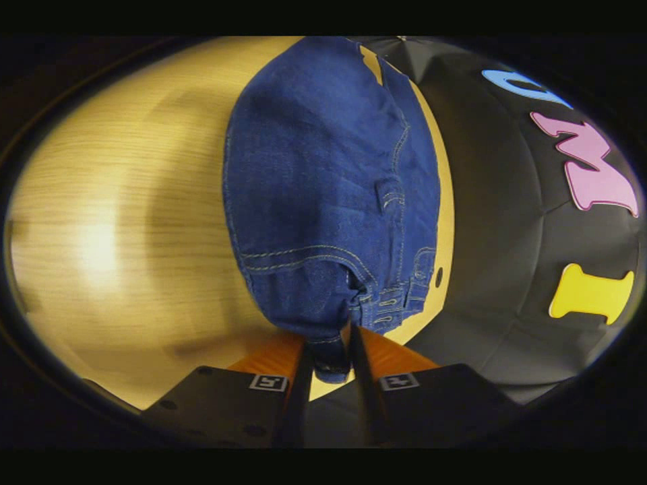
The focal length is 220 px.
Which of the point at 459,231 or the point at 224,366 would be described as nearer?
the point at 224,366

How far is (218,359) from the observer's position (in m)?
0.101

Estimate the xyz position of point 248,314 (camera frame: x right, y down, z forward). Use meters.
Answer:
(-0.044, 0.048, 0.115)

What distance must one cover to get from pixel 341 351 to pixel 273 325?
0.156ft

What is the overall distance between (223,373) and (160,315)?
48 millimetres

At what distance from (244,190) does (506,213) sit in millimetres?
538

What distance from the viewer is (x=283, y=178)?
0.108m

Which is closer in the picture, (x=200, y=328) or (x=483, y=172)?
(x=200, y=328)

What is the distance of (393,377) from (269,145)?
0.443 feet

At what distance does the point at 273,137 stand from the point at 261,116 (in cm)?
1.6

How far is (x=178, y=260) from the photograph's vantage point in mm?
87

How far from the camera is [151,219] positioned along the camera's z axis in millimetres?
76

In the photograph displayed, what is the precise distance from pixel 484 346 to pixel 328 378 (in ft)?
1.694

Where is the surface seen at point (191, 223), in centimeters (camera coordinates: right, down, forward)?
(-6.4, -1.1, 9.0)

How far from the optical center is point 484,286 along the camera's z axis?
417 millimetres

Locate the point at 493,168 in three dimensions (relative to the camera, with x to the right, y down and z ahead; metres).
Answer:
(0.415, -0.212, 0.378)

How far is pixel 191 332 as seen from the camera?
0.091 meters

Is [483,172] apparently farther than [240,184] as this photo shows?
Yes

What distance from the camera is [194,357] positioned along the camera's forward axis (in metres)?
0.091

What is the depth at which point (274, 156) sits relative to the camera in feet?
0.338

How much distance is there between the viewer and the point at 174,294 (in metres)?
0.086
